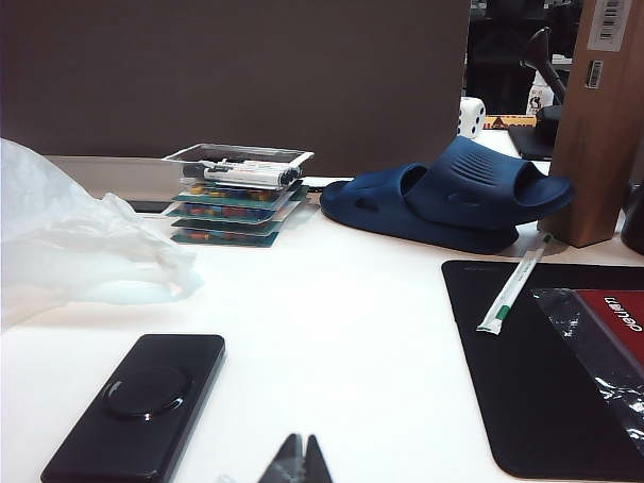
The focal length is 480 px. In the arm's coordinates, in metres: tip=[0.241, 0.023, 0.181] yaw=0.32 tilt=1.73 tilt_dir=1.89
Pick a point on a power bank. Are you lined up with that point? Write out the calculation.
Power bank: at (137, 412)
Where the gripper would land if lowered straight down: below the picture
Offset right in the picture ≈ -0.127 m
Offset up in the picture ≈ 0.170 m
Picture right, in the arm's axes = (cos(yaw), sin(yaw)) = (cos(0.32), sin(0.32)) = (0.949, 0.315)
Picture up, in the arm's axes = (-sin(yaw), cos(yaw)) = (-0.315, 0.949)
Move = offset right × picture right + offset up × picture up = -0.127 × (0.949, 0.315) + 0.170 × (-0.315, 0.949) = (-0.174, 0.121) m
Target = tip + move = (0.241, 0.023) + (-0.174, 0.121) = (0.067, 0.144) m
Length of the move = √((-0.174)² + 0.121²) = 0.212 m
Lined up (within 0.02 m)? 0.212 ≥ 0.02, so no
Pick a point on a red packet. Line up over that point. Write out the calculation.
Red packet: at (632, 342)
Where the gripper would land if lowered straight down: below the picture
Offset right in the picture ≈ 0.242 m
Offset up in the picture ≈ 0.275 m
Picture right, in the arm's axes = (cos(yaw), sin(yaw)) = (cos(0.32), sin(0.32)) = (0.949, 0.315)
Picture up, in the arm's axes = (-sin(yaw), cos(yaw)) = (-0.315, 0.949)
Move = offset right × picture right + offset up × picture up = 0.242 × (0.949, 0.315) + 0.275 × (-0.315, 0.949) = (0.143, 0.337) m
Target = tip + move = (0.241, 0.023) + (0.143, 0.337) = (0.384, 0.360) m
Length of the move = √(0.143² + 0.337²) = 0.366 m
Lined up before moving (within 0.02 m)? 0.366 ≥ 0.02, so no
